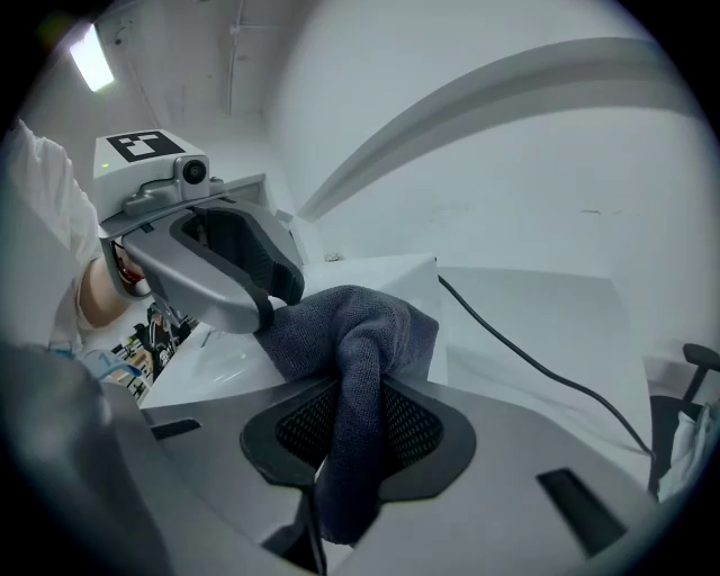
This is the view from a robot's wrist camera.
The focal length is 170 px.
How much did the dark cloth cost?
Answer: Can't tell from the photo.
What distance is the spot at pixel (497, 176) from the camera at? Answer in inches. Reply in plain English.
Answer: From the lens, the spot at pixel (497, 176) is about 18.4 inches away.
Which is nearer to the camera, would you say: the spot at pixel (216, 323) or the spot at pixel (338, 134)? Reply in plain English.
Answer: Between the spot at pixel (216, 323) and the spot at pixel (338, 134), the one more in the foreground is the spot at pixel (216, 323).
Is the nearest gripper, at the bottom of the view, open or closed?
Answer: It is closed on the dark cloth between its jaws.
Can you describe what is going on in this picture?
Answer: Two grey grippers are handling a dark blue-grey cloth over a white surface in a room with white walls. A person in a white top has a hand at the gripper on the left, which has a camera and a black-and-white square marker on it. A black cable runs across the right side, and part of a dark chair shows at the right edge.
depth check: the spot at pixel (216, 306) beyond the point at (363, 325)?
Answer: No
